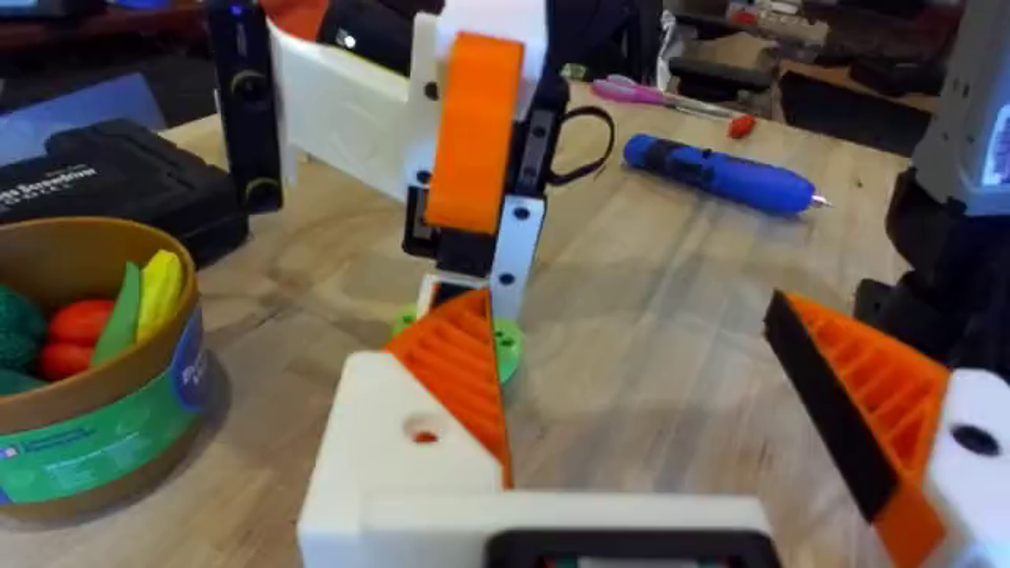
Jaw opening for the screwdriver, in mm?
46 mm
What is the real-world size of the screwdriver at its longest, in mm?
226 mm
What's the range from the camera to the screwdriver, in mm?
615 mm
